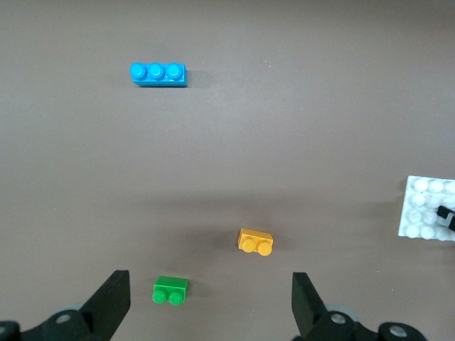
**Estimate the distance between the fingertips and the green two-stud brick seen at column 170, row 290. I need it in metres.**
0.416 meters.

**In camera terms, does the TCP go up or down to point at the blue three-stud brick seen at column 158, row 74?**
Up.

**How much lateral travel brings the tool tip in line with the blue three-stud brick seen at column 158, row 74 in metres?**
Left: 0.114 meters.

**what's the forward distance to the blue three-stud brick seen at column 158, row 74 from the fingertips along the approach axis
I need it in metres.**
0.331 meters.

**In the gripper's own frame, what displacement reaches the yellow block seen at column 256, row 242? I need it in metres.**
Right: 0.060 meters, then down: 0.101 meters, then forward: 0.354 meters.

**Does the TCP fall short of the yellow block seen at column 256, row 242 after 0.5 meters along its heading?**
Nope.

